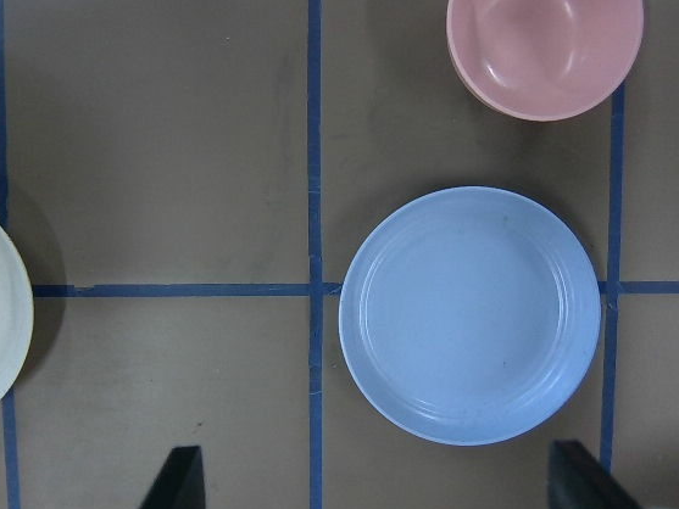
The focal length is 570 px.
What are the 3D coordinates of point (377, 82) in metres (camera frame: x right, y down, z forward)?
(0.029, -0.135, 0.442)

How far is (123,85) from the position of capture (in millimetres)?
434

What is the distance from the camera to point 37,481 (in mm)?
450

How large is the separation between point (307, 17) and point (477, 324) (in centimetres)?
27.5

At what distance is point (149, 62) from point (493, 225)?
0.970ft

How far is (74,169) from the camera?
438 millimetres

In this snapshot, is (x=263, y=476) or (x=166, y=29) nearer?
(x=166, y=29)

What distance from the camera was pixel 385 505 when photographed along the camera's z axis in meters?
0.468

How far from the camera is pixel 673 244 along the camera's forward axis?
1.511ft

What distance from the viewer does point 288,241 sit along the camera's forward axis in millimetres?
449

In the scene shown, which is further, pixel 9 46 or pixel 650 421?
pixel 650 421

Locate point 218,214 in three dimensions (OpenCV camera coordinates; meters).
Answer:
(-0.095, -0.031, 0.445)

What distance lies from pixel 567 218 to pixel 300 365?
9.64 inches

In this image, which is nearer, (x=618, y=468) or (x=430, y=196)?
(x=430, y=196)

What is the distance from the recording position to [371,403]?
1.444 feet

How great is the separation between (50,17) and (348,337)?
1.103ft

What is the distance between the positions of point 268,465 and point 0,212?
0.293 m

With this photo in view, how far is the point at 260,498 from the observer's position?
46.3 centimetres

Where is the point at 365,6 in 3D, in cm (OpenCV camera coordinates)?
(2.0, -19.1, 43.7)

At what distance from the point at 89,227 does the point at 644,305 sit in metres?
0.449

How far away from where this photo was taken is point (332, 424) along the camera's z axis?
0.462 metres
